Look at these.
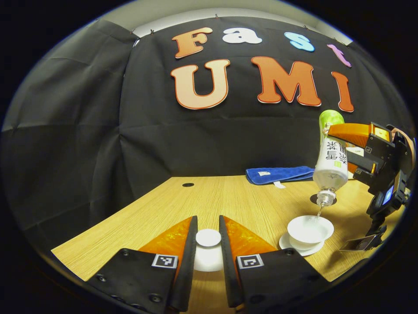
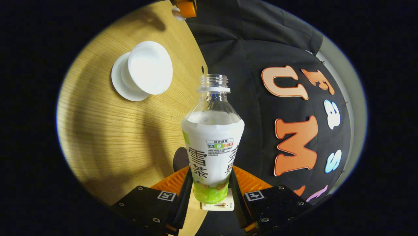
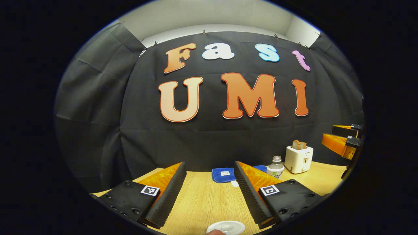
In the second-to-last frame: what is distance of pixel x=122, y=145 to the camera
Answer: Roughly 13.6 cm.
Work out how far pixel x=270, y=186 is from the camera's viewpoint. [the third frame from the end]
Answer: That's 54.4 cm.
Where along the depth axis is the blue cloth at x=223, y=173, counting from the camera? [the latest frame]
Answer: Its depth is about 54.0 cm.
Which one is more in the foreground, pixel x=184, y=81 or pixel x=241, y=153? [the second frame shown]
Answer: Closer: pixel x=184, y=81
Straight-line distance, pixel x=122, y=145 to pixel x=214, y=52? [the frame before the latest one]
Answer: Around 81.4 cm, point to point.
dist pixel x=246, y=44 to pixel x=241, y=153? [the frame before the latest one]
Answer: Roughly 81.0 cm.
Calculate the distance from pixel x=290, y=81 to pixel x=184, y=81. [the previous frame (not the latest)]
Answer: Looks like 60.2 cm.
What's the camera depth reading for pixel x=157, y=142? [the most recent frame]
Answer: 64.7 cm, roughly.
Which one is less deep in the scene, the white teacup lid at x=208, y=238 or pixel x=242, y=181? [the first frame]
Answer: That would be the white teacup lid at x=208, y=238.
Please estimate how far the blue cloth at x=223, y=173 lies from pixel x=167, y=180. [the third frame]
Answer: Straight line: 55.2 cm.
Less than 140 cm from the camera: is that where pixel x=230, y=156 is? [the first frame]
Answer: yes
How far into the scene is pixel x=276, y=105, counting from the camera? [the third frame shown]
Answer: Maybe 55.0 cm.
